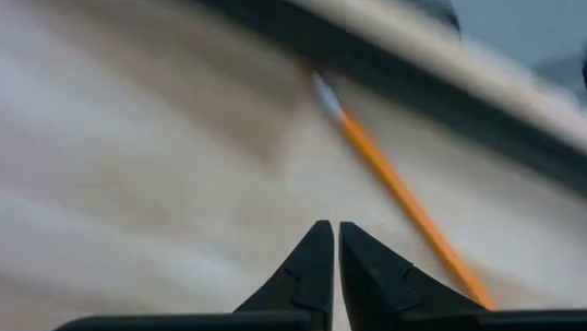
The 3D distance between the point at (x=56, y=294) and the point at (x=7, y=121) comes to 7.6 centimeters.
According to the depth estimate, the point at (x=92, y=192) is 15.7 centimeters from the camera.
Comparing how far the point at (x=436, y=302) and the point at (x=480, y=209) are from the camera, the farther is the point at (x=480, y=209).
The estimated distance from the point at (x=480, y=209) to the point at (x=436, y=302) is 13.9 centimeters.
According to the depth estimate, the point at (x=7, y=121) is 15.1 centimeters from the camera.
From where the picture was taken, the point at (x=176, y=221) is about 16.1 centimeters away.
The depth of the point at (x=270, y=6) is 14.9 centimeters.
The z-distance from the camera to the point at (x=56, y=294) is 15.8 centimeters.
